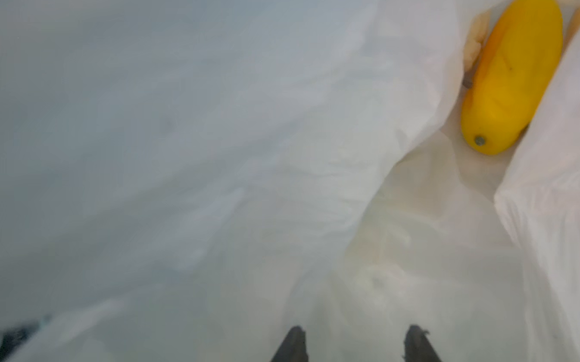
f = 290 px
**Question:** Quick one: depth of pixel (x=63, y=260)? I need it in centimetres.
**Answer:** 22.6

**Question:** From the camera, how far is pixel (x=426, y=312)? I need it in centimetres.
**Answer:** 15.6

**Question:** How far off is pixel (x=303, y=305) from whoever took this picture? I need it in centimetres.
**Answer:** 17.5

